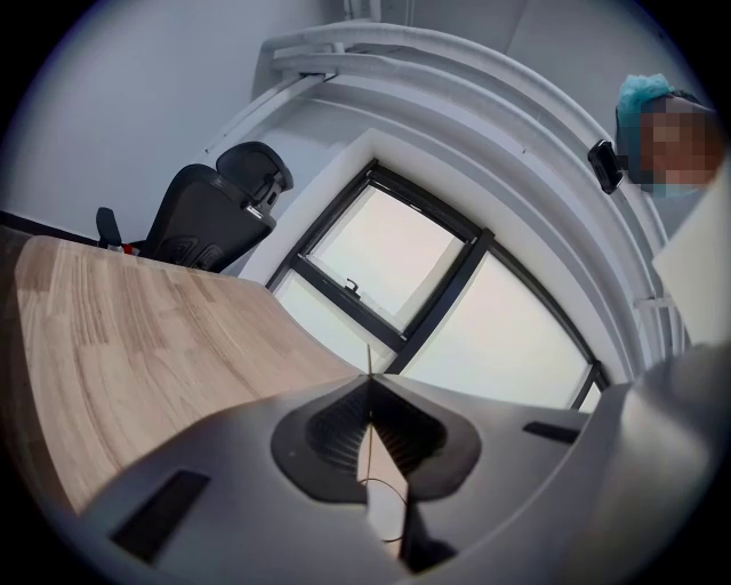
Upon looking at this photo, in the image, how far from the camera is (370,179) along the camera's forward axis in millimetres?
993

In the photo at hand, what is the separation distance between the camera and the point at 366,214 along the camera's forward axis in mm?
1032

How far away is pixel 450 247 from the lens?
97.0 cm

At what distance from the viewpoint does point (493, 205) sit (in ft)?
2.286

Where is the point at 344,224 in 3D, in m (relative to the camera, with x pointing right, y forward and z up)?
(-0.136, 1.034, 0.425)

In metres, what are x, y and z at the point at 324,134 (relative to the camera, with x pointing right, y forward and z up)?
(-0.234, 0.762, 0.901)

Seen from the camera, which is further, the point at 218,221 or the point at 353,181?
the point at 353,181

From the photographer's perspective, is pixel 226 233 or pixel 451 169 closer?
pixel 226 233

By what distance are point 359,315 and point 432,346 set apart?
1.503 feet

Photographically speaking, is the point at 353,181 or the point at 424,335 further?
the point at 353,181

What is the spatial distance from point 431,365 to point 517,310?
2.225ft

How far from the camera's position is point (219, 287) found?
1.331ft

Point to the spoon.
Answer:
(369, 366)

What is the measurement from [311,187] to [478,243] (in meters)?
0.953

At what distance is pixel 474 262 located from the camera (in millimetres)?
870

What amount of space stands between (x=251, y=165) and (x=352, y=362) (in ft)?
3.265

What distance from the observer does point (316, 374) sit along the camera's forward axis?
41.6 cm

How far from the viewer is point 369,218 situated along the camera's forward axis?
102.7 cm
